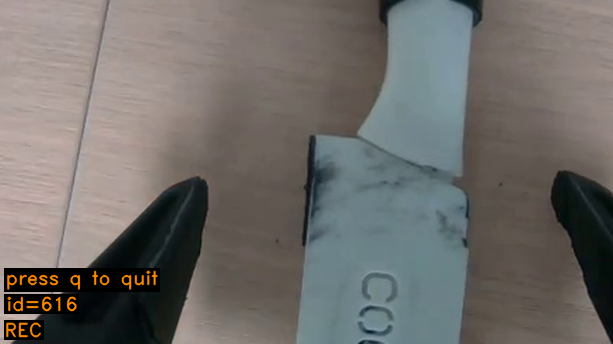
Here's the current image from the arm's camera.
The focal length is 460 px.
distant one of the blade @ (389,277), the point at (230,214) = point at (230,214)
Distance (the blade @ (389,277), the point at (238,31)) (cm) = 9.8
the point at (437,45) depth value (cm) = 12.9
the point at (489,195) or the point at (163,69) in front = point at (489,195)
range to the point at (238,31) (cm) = 16.2
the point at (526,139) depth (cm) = 14.3
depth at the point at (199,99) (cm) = 16.0
